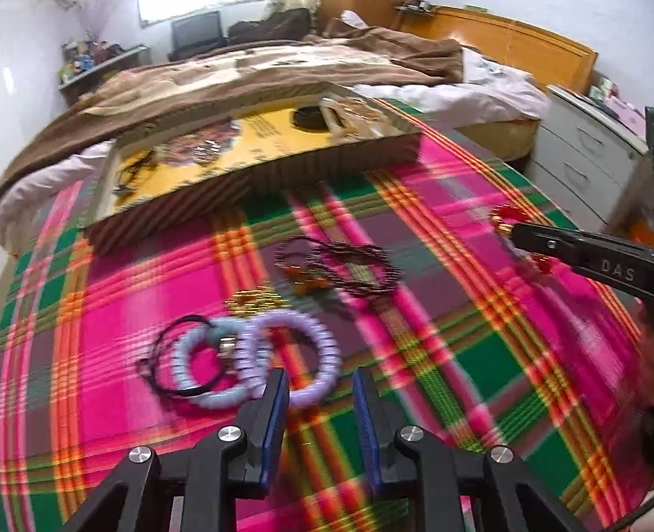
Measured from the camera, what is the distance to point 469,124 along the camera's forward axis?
2.540ft

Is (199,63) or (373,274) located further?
(199,63)

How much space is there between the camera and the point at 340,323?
166 millimetres

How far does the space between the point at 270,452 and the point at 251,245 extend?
16.1 cm

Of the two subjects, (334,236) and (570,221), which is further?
(570,221)

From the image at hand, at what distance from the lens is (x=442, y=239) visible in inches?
8.41

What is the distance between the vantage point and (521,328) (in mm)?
161

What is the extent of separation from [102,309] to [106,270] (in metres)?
0.041

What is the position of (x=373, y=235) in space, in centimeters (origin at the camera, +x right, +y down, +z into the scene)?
(3.3, -2.2, 21.5)

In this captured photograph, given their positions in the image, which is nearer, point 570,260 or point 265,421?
point 265,421

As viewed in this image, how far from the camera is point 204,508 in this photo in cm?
4.2

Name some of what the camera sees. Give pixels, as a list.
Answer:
- blurred purple coil bracelet (297, 356)

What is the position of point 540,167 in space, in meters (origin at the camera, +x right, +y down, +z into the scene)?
(0.770, -0.381, 0.855)

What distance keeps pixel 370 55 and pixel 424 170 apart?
1313 mm

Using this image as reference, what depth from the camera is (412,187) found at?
0.261 meters

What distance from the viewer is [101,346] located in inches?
5.95

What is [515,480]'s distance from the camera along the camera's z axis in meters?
0.046

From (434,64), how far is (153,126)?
1.105 meters
